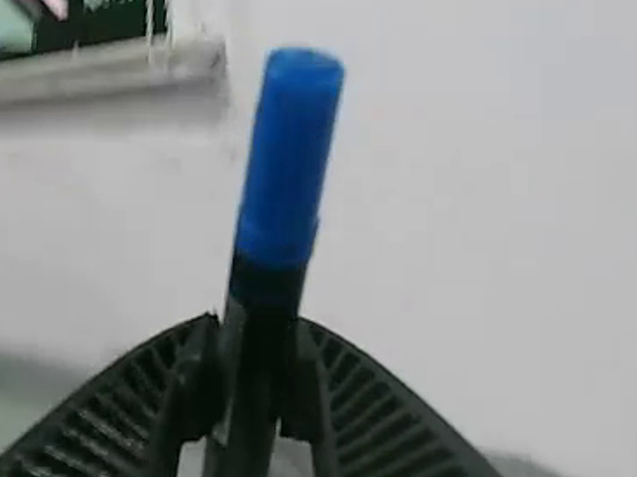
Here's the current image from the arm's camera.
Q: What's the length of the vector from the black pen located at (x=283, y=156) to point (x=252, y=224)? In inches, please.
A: 0.5 in
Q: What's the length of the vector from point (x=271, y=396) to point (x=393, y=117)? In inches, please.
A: 14.2 in
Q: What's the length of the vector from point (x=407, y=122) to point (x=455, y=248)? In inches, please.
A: 3.1 in
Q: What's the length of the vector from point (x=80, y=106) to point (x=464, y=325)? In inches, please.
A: 15.9 in
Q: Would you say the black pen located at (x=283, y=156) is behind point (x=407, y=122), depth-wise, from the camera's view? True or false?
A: false
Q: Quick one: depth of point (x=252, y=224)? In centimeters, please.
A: 11.1 cm
